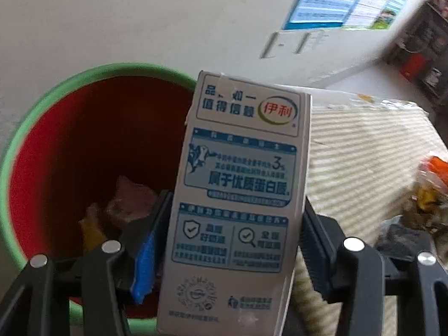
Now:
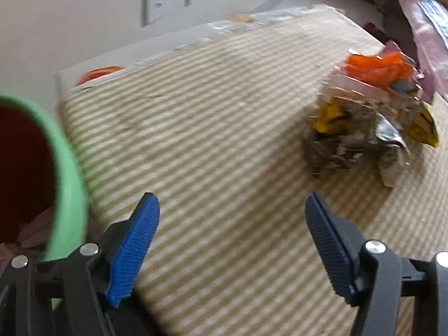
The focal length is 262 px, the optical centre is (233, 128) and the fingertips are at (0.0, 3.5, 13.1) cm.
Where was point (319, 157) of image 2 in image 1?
[416, 225]
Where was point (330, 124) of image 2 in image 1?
[427, 205]
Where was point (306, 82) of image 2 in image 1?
[405, 168]
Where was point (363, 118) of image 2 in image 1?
[443, 206]
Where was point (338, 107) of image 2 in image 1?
[433, 195]
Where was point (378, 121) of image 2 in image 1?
[447, 211]
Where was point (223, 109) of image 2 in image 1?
[360, 171]
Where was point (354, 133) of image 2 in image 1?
[435, 214]
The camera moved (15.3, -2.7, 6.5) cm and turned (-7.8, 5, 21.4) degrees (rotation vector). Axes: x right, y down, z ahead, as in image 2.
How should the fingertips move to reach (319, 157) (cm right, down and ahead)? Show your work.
Same point in image 1: (416, 225)
Lens distortion: too large to triangulate
Depth by eye ≈ 21.5 cm
Right of the camera ≈ 7.4 cm
Down from the camera ≈ 2.5 cm
From the fingertips = (right, down, depth) - fingertips = (7.4, 2.5, 21.5) - (0.0, 3.5, 13.1) = (7.4, -1.0, 8.4) cm
Between the fingers? no
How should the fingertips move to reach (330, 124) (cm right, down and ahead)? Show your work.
Same point in image 1: (427, 205)
Lens distortion: too large to triangulate
Depth by eye ≈ 21.9 cm
Right of the camera ≈ 8.5 cm
Down from the camera ≈ -0.4 cm
From the fingertips = (right, down, depth) - fingertips = (8.5, -0.4, 21.9) - (0.0, 3.5, 13.1) = (8.5, -3.9, 8.8) cm
Between the fingers? no
